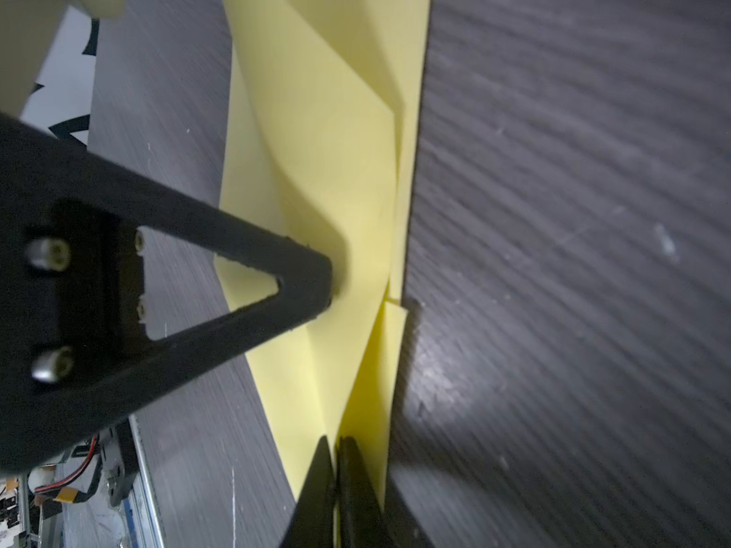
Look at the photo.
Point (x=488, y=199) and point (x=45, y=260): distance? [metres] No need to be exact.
~0.09 m
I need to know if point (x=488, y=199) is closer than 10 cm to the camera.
yes
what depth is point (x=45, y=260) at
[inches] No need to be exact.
~2 in
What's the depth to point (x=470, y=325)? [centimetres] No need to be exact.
~7 cm
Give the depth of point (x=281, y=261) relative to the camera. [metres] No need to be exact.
~0.08 m
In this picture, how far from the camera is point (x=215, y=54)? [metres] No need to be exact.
~0.14 m
